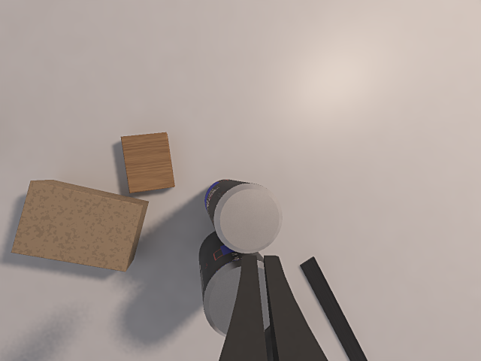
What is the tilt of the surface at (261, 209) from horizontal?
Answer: 0°
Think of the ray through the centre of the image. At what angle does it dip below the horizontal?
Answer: 79°
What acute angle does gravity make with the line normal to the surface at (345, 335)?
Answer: 0°
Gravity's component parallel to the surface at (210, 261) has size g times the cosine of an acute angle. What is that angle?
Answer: 0°
